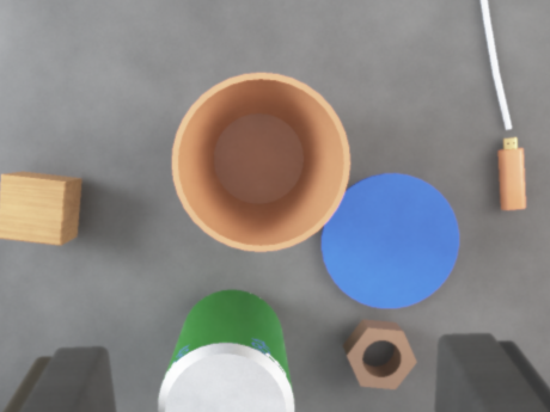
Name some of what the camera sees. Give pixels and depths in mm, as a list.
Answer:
- cup [261, 161]: 415 mm
- nut [386, 370]: 424 mm
- block [38, 208]: 379 mm
- plug [512, 176]: 418 mm
- can [227, 385]: 307 mm
- coaster [390, 240]: 423 mm

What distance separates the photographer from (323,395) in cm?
43.6

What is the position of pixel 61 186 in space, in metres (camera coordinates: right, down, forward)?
(-0.125, -0.011, 0.378)

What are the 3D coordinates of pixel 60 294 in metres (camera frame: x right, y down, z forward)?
(-0.141, 0.058, 0.423)

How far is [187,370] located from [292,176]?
15.6 centimetres

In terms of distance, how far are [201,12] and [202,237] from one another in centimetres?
14.1

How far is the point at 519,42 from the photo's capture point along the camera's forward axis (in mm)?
418

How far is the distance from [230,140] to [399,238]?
0.410 ft

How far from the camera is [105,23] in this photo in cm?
40.7

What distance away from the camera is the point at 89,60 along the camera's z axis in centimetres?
40.9

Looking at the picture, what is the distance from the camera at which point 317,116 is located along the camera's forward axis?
13.74 inches

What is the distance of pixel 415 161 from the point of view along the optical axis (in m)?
0.423

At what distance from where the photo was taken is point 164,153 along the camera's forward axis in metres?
0.416

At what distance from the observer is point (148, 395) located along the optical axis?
432 mm
